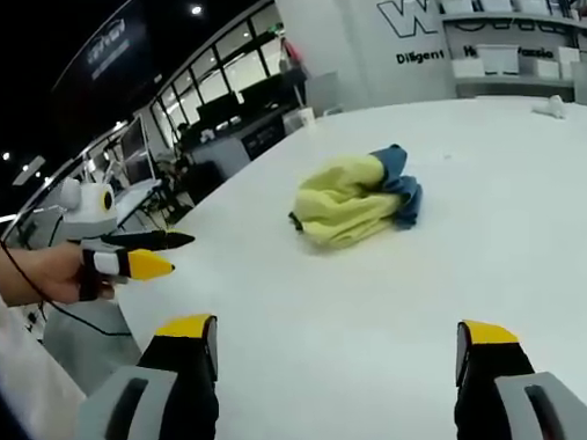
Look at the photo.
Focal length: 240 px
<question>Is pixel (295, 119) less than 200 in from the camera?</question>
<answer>yes</answer>
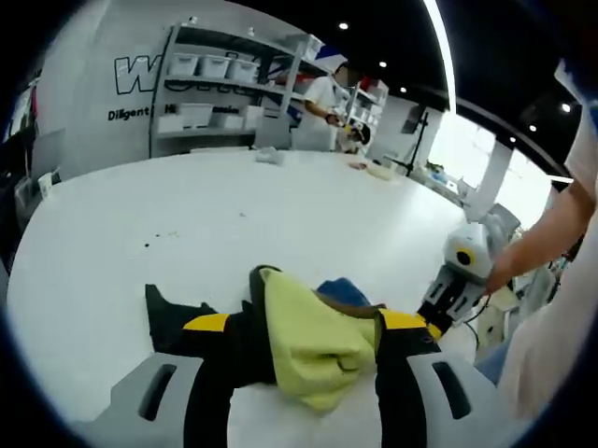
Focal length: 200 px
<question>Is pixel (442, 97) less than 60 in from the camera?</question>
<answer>no</answer>
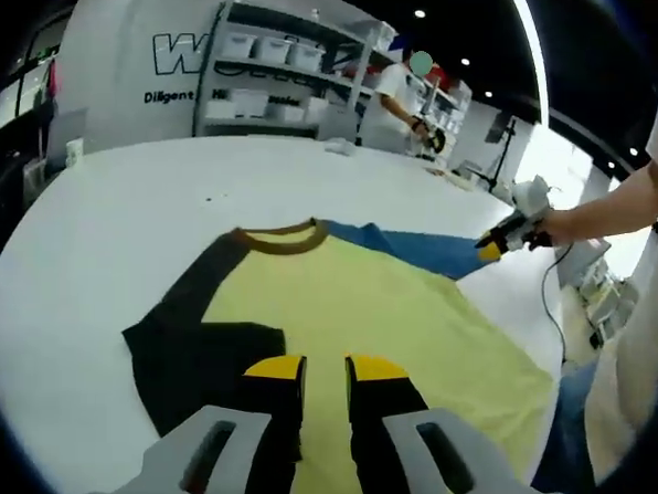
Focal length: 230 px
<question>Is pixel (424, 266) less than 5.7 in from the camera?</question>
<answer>no</answer>
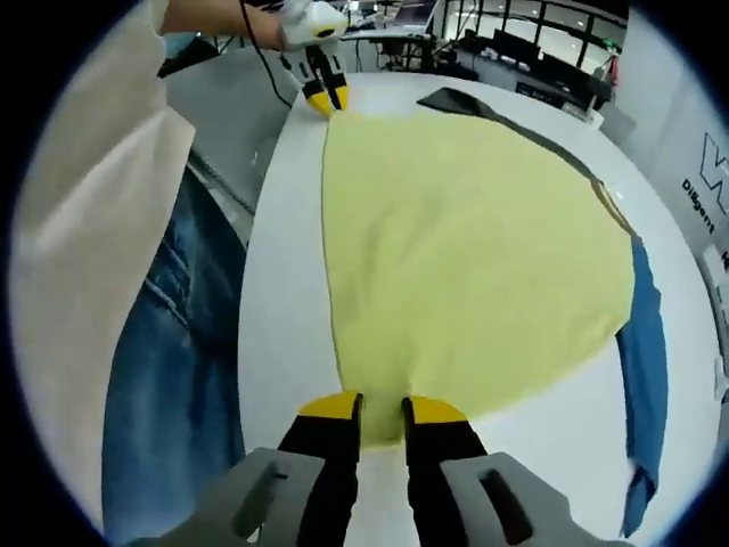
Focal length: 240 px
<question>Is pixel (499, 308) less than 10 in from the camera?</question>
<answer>yes</answer>
